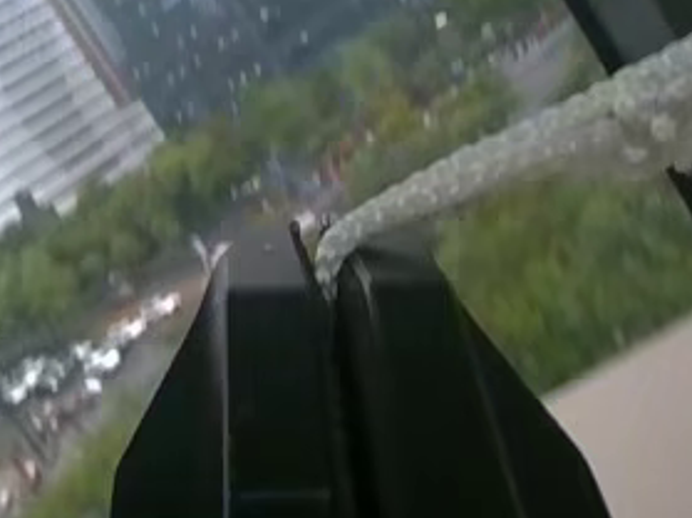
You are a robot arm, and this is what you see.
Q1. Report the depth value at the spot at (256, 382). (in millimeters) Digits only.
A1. 70

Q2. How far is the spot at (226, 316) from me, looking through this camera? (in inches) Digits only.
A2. 3.0

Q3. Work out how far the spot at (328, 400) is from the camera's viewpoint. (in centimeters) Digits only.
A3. 7.2

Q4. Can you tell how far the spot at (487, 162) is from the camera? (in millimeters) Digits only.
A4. 89

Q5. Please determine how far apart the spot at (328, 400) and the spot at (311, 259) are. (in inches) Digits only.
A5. 0.7

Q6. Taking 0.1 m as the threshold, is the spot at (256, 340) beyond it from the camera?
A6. No.

